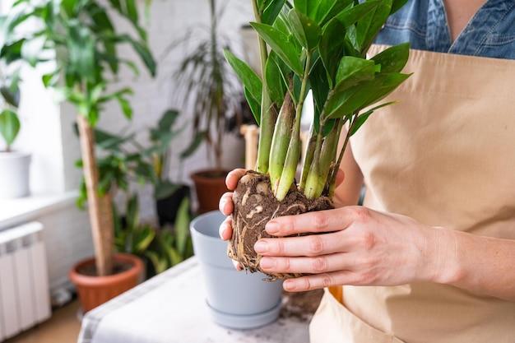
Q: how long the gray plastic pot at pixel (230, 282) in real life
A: About 178 mm.
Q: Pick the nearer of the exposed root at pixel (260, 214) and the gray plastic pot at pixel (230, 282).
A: The exposed root.
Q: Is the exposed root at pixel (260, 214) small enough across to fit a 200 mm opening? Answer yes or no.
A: Yes.
